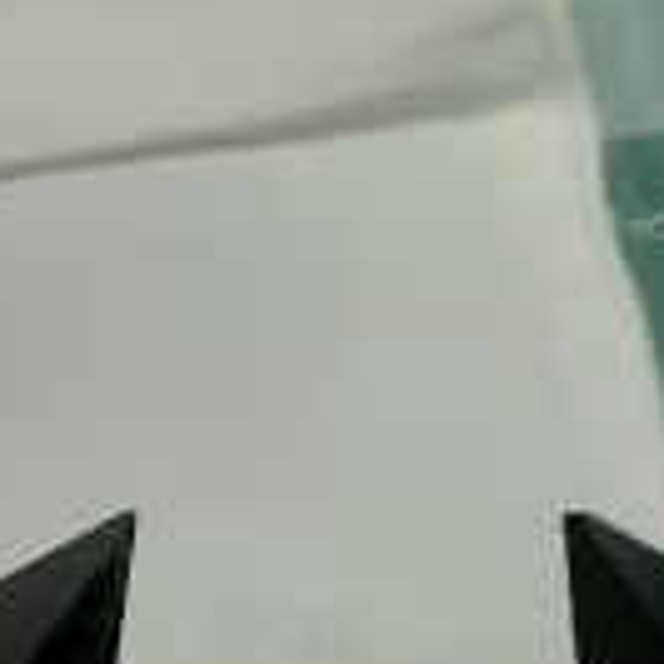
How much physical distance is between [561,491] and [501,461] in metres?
0.017

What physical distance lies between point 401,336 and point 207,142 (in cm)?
7.5

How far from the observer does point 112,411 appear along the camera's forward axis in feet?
1.230

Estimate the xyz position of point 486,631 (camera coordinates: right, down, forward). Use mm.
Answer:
(44, 85, 325)

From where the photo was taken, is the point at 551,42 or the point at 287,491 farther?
the point at 287,491

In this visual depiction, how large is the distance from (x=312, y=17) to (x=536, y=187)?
0.068m

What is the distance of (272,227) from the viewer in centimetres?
31.0

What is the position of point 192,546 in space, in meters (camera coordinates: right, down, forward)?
(-0.046, 0.071, 0.379)

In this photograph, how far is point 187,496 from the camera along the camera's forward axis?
1.218 feet

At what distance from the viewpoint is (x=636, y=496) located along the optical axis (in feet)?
0.926

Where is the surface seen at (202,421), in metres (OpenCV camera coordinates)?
(-0.040, 0.028, 0.354)

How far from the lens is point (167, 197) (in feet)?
1.070

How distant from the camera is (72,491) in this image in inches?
15.77

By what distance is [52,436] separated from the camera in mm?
396

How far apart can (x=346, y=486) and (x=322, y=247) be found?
0.244 ft

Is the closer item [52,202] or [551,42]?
[551,42]

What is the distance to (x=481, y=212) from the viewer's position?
0.900 feet

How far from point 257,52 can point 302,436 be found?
113 millimetres

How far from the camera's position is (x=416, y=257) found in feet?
0.951

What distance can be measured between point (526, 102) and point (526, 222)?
29 millimetres
